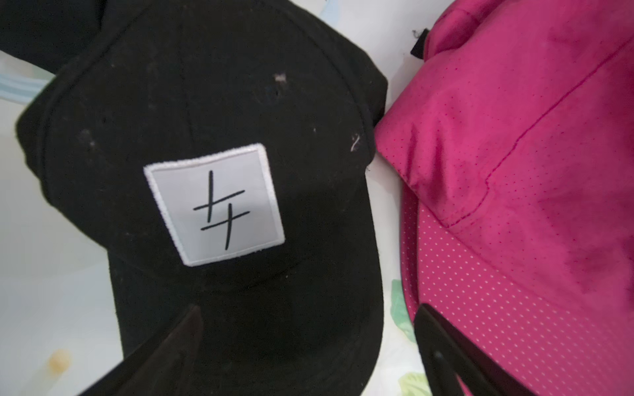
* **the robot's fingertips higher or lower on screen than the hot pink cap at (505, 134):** Lower.
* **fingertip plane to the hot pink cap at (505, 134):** 6.0 centimeters.
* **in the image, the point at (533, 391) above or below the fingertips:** Below.
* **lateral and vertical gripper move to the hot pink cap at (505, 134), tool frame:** Right by 10.8 centimeters and up by 5.9 centimeters.
